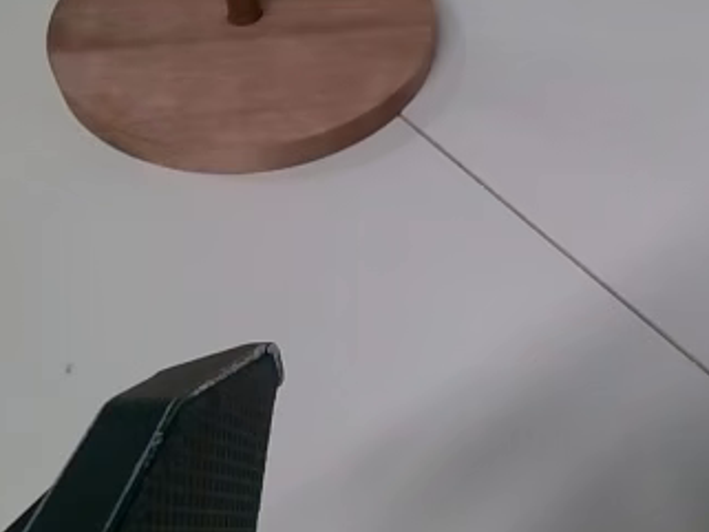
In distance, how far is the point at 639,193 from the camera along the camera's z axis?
28.5cm

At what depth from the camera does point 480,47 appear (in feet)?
1.10

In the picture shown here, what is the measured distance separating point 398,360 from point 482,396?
2.6cm

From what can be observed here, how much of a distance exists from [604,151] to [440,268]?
7.8cm

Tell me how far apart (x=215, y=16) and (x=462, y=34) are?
93 millimetres

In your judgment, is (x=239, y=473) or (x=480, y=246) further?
(x=480, y=246)

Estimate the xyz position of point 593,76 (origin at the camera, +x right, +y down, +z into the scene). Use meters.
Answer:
(0.090, -0.071, 0.324)

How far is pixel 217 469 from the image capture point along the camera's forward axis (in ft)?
0.27

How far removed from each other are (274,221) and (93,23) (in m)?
0.11

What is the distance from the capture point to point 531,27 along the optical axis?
1.125ft

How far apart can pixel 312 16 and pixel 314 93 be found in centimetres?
4.1

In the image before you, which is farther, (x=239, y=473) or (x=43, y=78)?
(x=43, y=78)

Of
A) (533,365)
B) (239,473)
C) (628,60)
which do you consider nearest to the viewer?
(239,473)

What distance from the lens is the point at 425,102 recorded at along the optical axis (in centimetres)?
31.8

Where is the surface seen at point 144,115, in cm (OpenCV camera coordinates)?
(-6.9, -5.0, 30.5)

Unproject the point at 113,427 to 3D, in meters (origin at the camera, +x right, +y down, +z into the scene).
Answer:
(-0.020, 0.014, 0.075)

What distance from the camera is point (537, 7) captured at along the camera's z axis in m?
0.35

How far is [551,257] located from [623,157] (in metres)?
0.06

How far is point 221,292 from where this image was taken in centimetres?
26.8

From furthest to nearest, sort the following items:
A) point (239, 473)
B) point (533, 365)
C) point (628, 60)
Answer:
point (628, 60) → point (533, 365) → point (239, 473)

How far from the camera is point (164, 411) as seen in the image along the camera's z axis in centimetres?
7.5

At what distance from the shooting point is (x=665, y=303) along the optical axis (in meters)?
0.25
